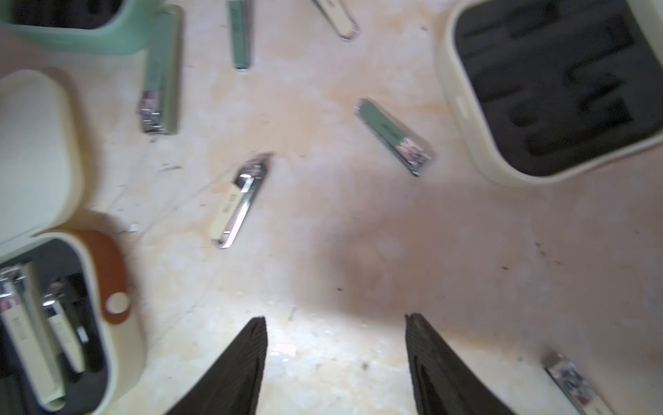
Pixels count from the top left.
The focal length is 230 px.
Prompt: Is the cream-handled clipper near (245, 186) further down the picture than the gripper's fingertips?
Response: no

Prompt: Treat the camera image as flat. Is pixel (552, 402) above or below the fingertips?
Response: below

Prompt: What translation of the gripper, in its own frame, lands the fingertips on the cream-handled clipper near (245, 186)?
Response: 0.056 metres to the left, 0.031 metres up and 0.077 metres forward

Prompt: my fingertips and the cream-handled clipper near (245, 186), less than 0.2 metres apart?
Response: yes

